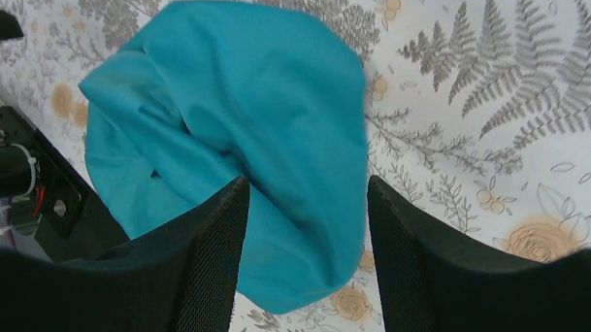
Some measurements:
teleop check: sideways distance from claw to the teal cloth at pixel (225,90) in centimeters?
Left 6 cm
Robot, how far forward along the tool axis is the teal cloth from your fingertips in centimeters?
~12 cm
